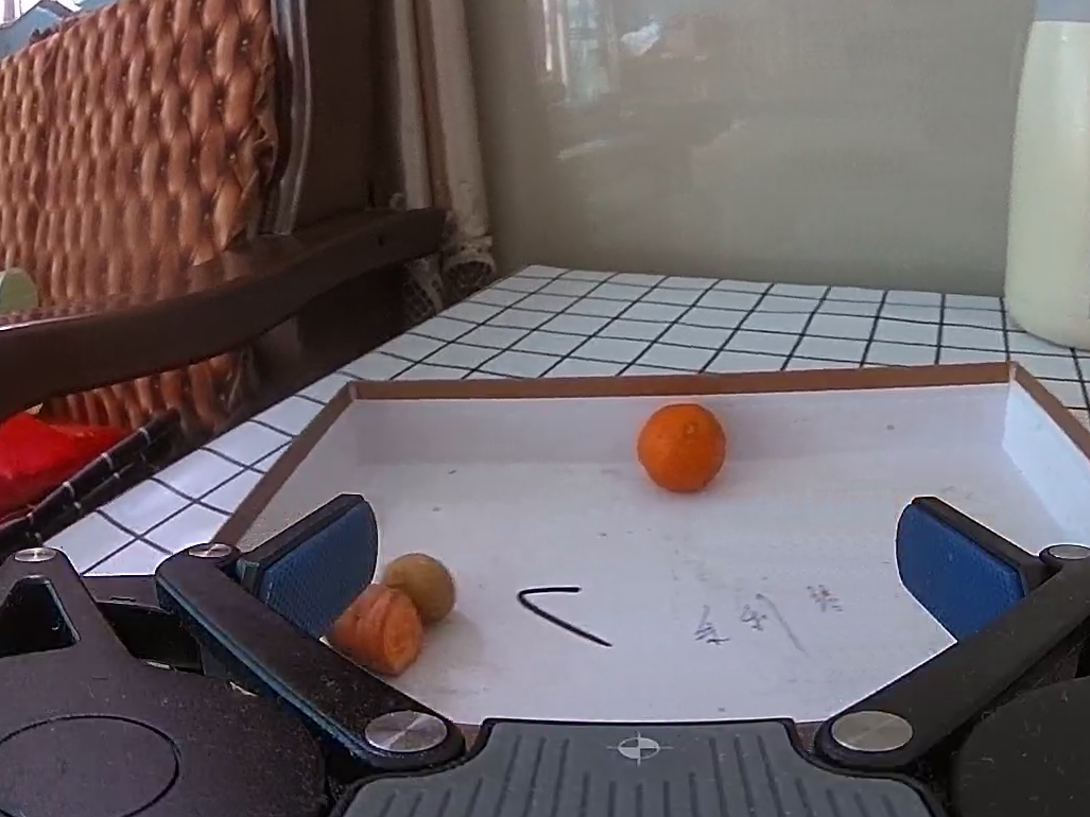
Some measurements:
Query: Told to pick the object farther left in the photo, which should the robot choose: the small mandarin @ (684, 442) or the brown fruit @ (418, 577)?
Result: the brown fruit
Query: If the small mandarin @ (684, 442) were moved slightly leftward in the frame, would it get farther from the brown fruit @ (418, 577) in the image?
Result: no
Query: Viewed upside down, would the brown fruit @ (418, 577) look lower in the photo than the small mandarin @ (684, 442)?
Result: no
